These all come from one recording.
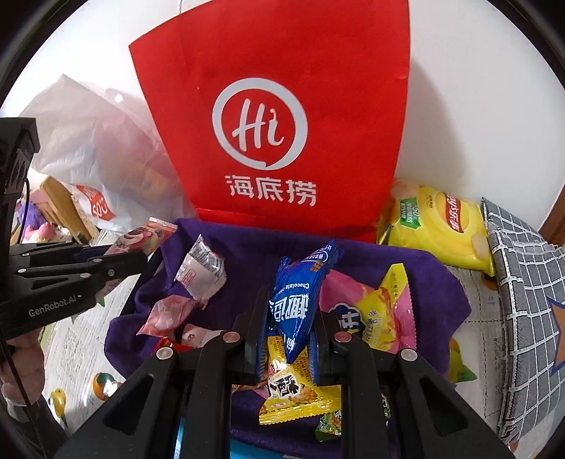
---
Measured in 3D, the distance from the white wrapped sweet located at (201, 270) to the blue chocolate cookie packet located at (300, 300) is 7 inches.
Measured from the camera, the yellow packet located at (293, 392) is 4 inches away.
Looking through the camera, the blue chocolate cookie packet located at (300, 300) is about 3 inches away.
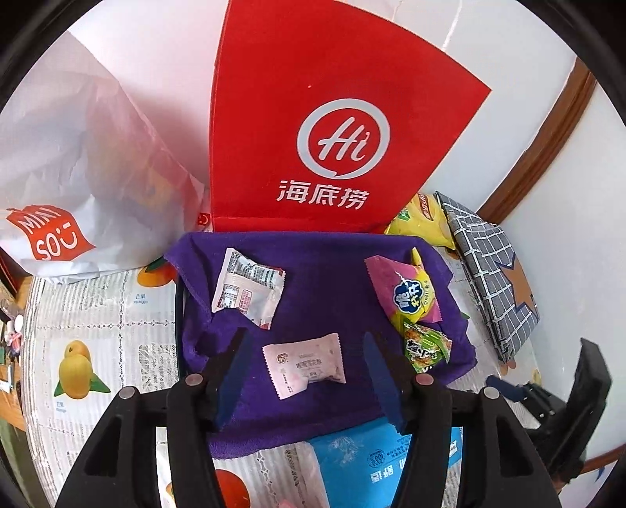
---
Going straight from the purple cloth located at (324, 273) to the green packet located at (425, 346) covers 6 inches.
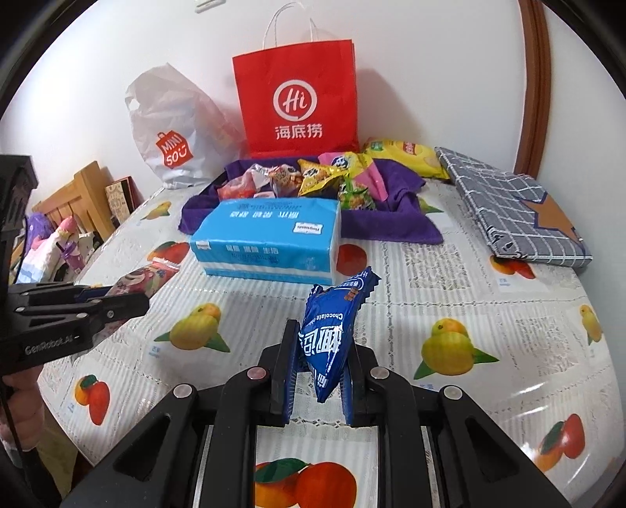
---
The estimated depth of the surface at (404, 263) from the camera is 10 inches.
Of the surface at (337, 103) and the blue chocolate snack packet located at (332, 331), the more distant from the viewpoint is the surface at (337, 103).
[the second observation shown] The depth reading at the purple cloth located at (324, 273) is 11 inches.
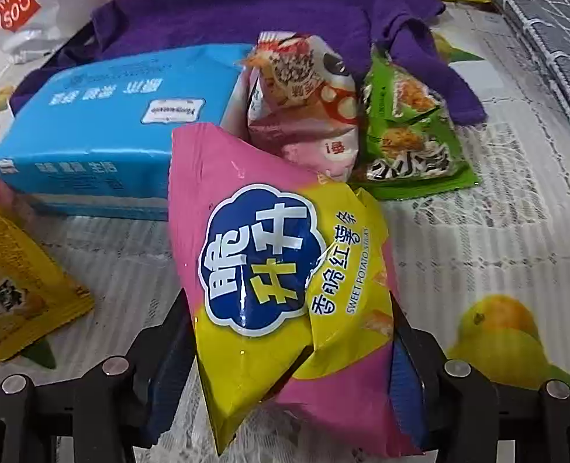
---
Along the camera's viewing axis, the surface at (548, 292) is 5 inches out.
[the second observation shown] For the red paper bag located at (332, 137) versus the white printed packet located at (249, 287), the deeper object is the white printed packet.
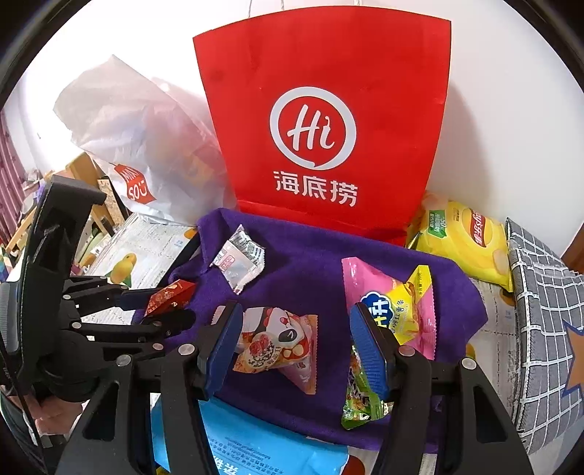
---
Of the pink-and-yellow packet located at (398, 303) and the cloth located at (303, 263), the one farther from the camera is the cloth.
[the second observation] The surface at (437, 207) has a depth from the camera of 15 inches.
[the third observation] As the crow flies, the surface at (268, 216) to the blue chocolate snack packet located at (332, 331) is 7 inches.
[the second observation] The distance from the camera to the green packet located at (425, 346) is 9 inches.
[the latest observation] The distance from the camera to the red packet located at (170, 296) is 6 inches.
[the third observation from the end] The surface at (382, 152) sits 17 inches from the camera.
